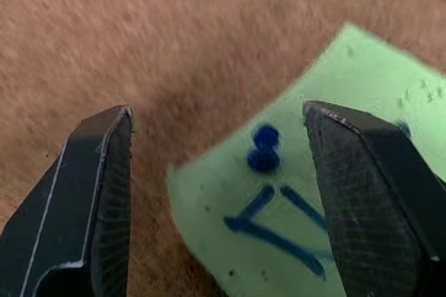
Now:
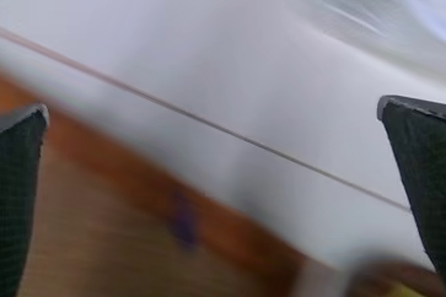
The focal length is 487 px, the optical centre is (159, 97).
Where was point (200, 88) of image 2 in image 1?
out of view
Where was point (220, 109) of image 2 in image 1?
out of view
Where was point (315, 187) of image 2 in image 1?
out of view
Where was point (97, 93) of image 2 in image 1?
out of view
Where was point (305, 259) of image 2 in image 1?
out of view
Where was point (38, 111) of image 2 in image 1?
on the gripper
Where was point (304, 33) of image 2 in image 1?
out of view
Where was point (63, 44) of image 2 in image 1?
out of view
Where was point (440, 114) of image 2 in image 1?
on the gripper
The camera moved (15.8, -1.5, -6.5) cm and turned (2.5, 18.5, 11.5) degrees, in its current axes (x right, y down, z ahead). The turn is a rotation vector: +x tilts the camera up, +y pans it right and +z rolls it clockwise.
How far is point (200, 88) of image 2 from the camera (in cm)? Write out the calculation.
Match in image 1: out of view, so can't triangulate
Depth by eye ≈ 24.3 cm
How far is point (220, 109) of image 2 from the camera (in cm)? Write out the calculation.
Match in image 1: out of view, so can't triangulate
Depth by eye ≈ 23.6 cm
